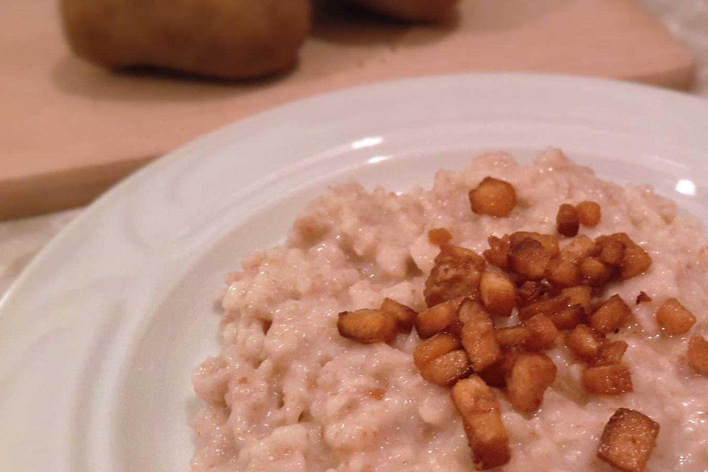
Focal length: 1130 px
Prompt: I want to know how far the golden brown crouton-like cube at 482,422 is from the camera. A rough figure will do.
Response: approx. 23cm

